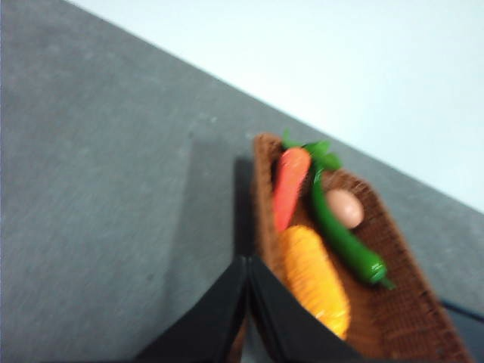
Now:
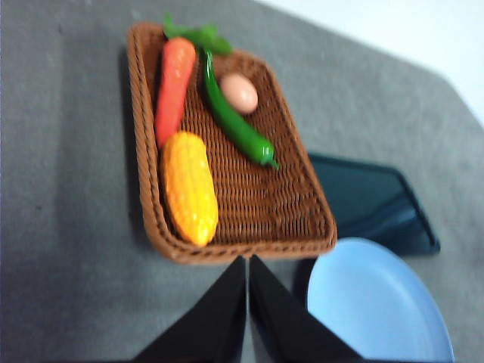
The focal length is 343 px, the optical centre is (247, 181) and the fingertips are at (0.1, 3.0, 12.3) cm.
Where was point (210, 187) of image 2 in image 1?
[334, 282]
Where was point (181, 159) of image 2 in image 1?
[303, 248]
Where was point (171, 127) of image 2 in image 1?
[284, 222]
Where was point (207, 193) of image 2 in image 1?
[335, 286]
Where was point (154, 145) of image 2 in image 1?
[274, 230]
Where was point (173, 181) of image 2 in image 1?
[297, 267]
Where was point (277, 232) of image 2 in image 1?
out of view
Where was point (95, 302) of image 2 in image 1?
out of view
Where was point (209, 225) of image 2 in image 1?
[339, 322]
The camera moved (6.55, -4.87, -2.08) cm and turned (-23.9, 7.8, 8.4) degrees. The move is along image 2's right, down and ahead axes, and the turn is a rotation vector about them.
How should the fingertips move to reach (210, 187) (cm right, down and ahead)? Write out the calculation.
Same point in image 1: (334, 282)
Lens distortion: small
Corrected for the turn = (334, 282) rotated by (23.9, -7.8, -8.4) degrees = (286, 126)
Parallax in x = 286 − 210 = 76 px
Pixels from centre = 286 − 247 = 39 px
Depth = (focal length × move right − pixels from centre × move ahead) / parallax = (343 × 6.55 − 39 × (-2.08)) / 76 = (2246.65 − (-81.12)) / 76 = 2327.77 / 76 = 30.6 cm
Right of the camera = (x − centre x) × depth / focal length = (210 − 247) × 30.6 / 343 = -3.3 cm
Down from the camera = (y − centre y) × depth / focal length = (187 − 181) × 30.6 / 343 = 0.5 cm
From the fingertips = (right, down, depth) − fingertips = (-3.3, 0.5, 30.6) − (0.1, 3.0, 12.3) = (-3.4, -2.5, 18.3) cm
Between the fingers? no
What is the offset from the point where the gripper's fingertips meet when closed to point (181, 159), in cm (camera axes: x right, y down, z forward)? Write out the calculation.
Same point in image 1: (303, 248)
Lens distortion: small
Corrected for the turn = (303, 248) rotated by (23.9, -7.8, -8.4) degrees = (254, 98)
Parallax in x = 254 − 181 = 73 px
Pixels from centre = 254 − 247 = 7 px
Depth = (focal length × move right − pixels from centre × move ahead) / parallax = (343 × 6.55 − 7 × (-2.08)) / 73 = (2246.65 − (-14.56)) / 73 = 2261.21 / 73 = 31.0 cm
Right of the camera = (x − centre x) × depth / focal length = (181 − 247) × 31.0 / 343 = -6.0 cm
Down from the camera = (y − centre y) × depth / focal length = (159 − 181) × 31.0 / 343 = -2.0 cm
From the fingertips = (right, down, depth) − fingertips = (-6.0, -2.0, 31.0) − (0.1, 3.0, 12.3) = (-6.1, -5.0, 18.7) cm
Between the fingers? no
